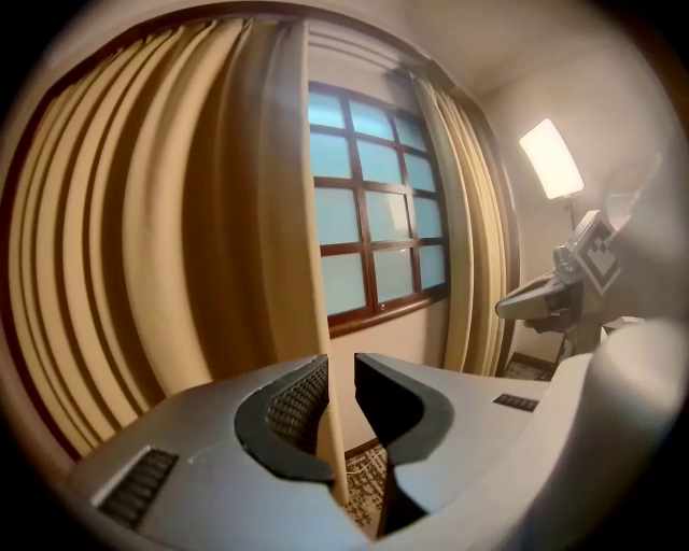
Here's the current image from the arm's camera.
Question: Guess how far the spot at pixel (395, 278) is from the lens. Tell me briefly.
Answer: The camera sees the spot at pixel (395, 278) at a depth of 715 millimetres.

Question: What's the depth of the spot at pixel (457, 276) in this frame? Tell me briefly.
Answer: The camera is separated from the spot at pixel (457, 276) by 733 millimetres.

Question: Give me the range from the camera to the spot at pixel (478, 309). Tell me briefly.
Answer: The spot at pixel (478, 309) is at a depth of 722 millimetres.

